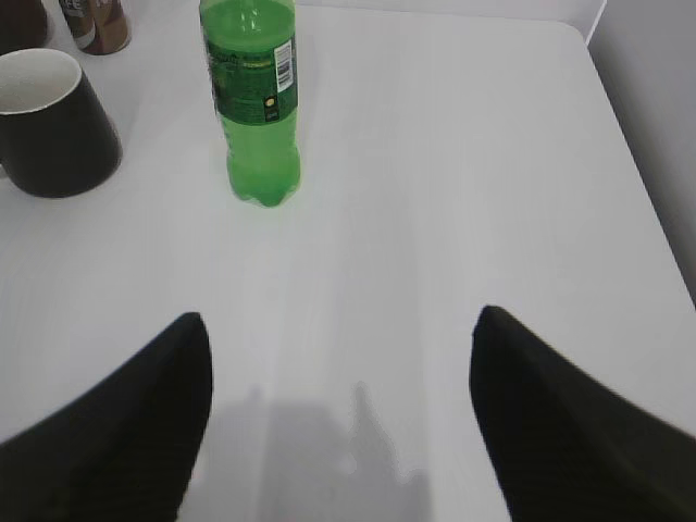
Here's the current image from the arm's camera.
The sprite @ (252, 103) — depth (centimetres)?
35.4cm
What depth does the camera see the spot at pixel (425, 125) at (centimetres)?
50.4cm
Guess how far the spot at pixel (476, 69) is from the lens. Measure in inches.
21.9in
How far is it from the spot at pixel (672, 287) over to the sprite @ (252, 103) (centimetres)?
33.8cm
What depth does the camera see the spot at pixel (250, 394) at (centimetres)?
34.7cm
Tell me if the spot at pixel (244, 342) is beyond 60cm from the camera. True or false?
False
